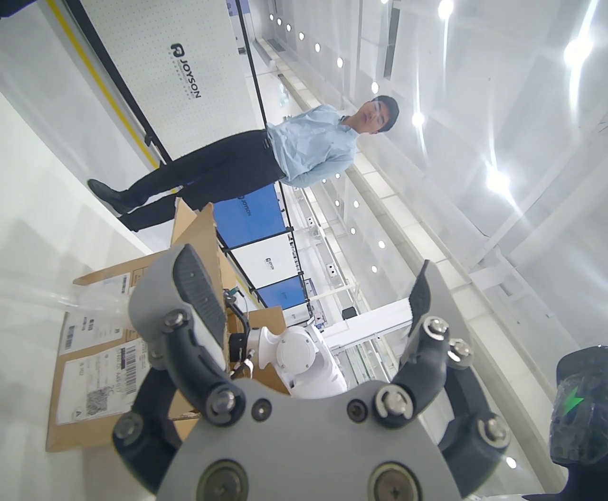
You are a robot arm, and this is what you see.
depth at the box @ (94,371)	26.0 centimetres
distance from the spot at (243,263) to the box @ (94,371)	355.5 centimetres
extra depth of the spot at (243,263) over the spot at (356,399)	365.9 centimetres
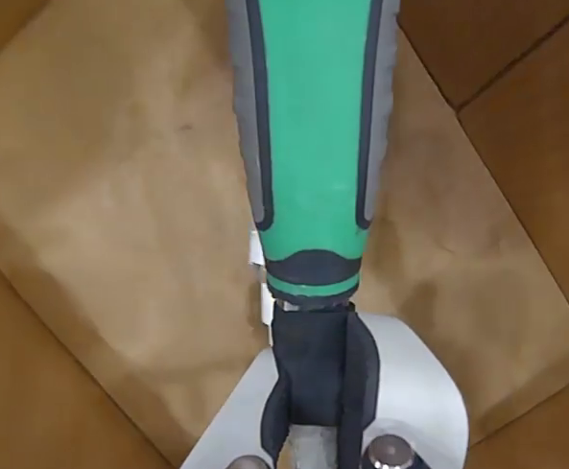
depth at the spot at (24,395)	20.4 centimetres
distance from the spot at (253,125) to the spot at (24,395)	18.6 centimetres
